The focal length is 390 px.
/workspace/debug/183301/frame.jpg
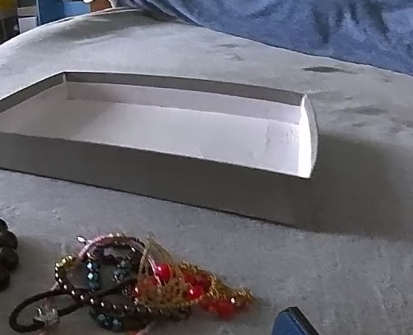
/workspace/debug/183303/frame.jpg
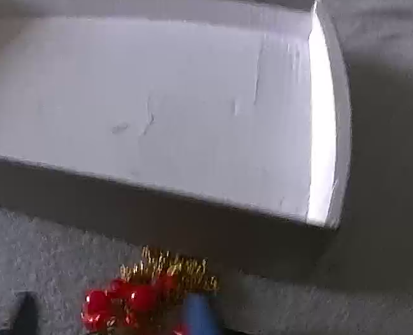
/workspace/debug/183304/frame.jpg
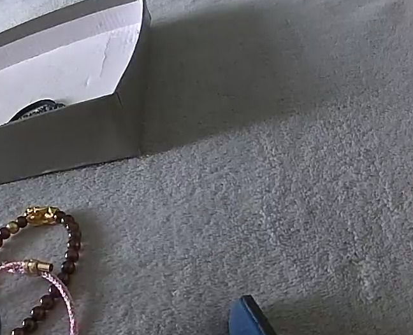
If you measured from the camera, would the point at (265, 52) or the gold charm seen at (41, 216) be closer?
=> The gold charm seen at (41, 216).
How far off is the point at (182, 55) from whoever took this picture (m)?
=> 0.272 meters.
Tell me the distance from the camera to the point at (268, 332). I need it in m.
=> 0.091 meters.
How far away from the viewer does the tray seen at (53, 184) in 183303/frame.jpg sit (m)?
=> 0.128 meters.
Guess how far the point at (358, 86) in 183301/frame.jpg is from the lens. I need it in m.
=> 0.635 meters.
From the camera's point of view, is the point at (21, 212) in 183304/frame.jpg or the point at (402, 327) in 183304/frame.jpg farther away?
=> The point at (21, 212) in 183304/frame.jpg.
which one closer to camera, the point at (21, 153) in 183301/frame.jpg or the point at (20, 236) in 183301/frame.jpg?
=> The point at (20, 236) in 183301/frame.jpg.
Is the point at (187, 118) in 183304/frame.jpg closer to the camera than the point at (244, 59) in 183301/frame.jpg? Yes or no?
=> Yes.
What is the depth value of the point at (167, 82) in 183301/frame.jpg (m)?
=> 0.433 meters.
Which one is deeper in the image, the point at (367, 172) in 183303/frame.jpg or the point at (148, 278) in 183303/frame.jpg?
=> The point at (367, 172) in 183303/frame.jpg.
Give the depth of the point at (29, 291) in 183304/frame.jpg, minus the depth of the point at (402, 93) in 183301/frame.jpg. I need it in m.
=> -0.497 meters.
